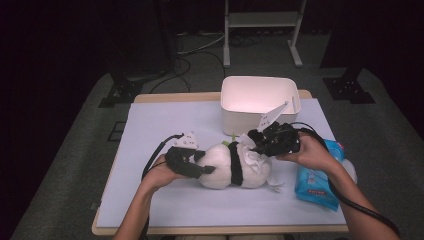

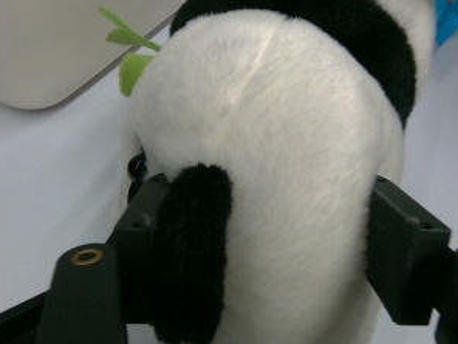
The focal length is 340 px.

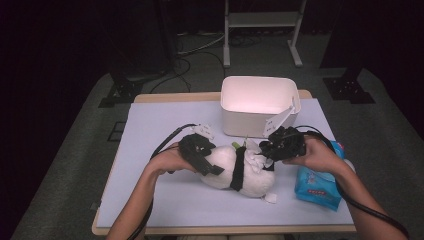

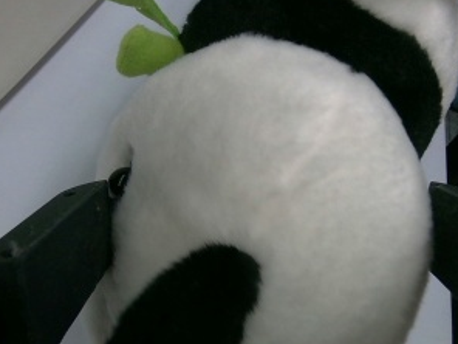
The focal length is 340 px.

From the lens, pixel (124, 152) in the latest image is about 10.3 centimeters away.
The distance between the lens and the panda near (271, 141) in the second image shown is 8.2 centimeters.
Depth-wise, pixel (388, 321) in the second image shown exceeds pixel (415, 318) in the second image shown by 11.3 centimeters.
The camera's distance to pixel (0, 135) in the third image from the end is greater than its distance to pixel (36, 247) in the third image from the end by 3.9 centimeters.
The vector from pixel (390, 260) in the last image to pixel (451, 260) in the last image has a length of 2.0 centimeters.
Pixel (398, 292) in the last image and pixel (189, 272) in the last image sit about 4.8 centimeters from each other.
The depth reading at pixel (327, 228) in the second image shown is 8.1 centimeters.
